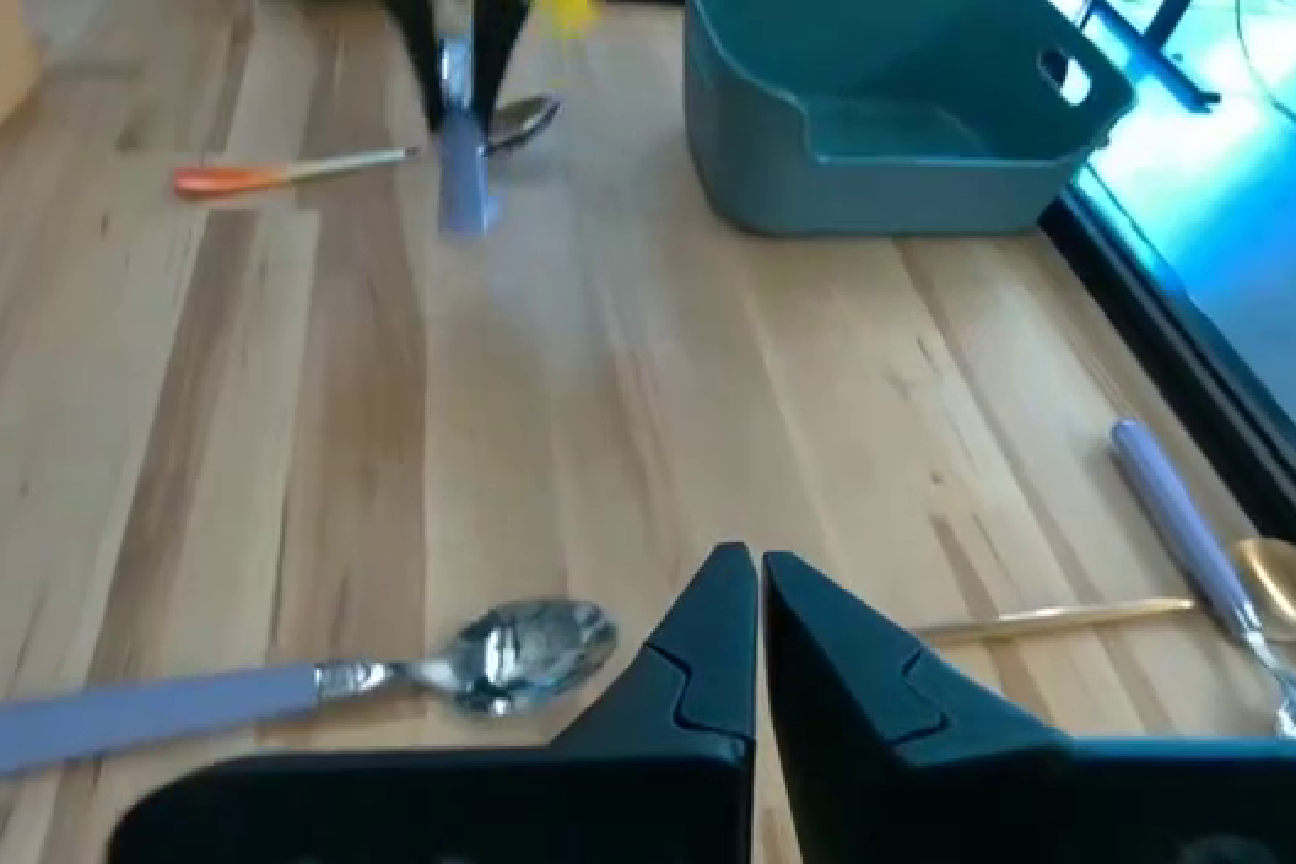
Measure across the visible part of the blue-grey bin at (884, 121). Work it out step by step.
True size ≈ 20.8 cm
Edge pixels: (686, 117), (1118, 117)
Size in the image = 1118 − 686 = 432 px
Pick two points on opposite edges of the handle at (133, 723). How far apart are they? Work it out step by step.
True size ≈ 1.7 cm
Edge pixels: (126, 685), (138, 746)
Size in the image = √((138 − 126)² + (746 − 685)²) = 62 px
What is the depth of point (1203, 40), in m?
2.908
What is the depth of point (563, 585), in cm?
25.6
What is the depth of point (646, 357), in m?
0.323
